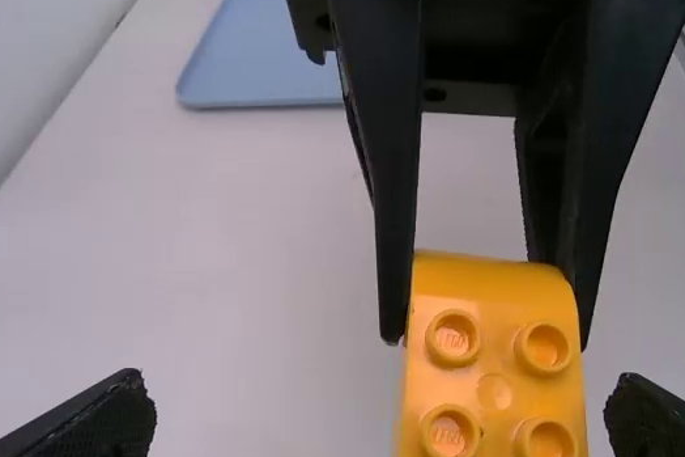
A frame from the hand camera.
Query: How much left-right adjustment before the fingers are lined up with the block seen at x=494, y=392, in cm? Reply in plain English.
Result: For the fingers to line up with the block seen at x=494, y=392, the hand should shift 2.0 centimeters right.
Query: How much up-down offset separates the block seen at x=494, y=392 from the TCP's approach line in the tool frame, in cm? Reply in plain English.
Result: Viewed through the wrist-mounted camera, the block seen at x=494, y=392 is displaced vertically from the gripper's boresight by 0.8 centimeters up.
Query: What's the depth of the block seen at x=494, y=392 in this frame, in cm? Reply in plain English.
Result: From the lens, the block seen at x=494, y=392 is about 8.6 centimeters away.
